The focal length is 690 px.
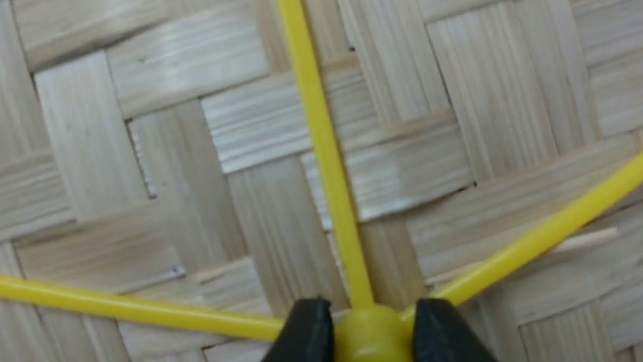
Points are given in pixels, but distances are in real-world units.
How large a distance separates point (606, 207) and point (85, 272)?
97mm

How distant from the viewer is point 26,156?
12.5 cm

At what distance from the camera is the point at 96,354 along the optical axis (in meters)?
0.130

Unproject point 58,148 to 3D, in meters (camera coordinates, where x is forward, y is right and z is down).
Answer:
(0.125, -0.047, -0.006)

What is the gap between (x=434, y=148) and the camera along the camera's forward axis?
124 millimetres

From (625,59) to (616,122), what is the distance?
0.012 metres

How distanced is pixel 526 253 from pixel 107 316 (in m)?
0.078

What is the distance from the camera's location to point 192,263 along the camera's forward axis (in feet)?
0.416

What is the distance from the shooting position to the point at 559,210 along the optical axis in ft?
0.418

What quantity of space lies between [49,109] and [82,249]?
0.085ft

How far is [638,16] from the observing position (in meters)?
0.124

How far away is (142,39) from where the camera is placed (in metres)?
0.123

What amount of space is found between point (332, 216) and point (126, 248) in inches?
1.50

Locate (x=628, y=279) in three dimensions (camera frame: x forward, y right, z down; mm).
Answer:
(130, 59, 19)

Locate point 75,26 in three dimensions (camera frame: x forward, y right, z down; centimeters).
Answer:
(12.3, -4.3, -2.7)

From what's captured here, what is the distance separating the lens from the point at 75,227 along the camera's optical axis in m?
0.127

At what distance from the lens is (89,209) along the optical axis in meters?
0.126

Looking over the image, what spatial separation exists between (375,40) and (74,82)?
2.12 inches
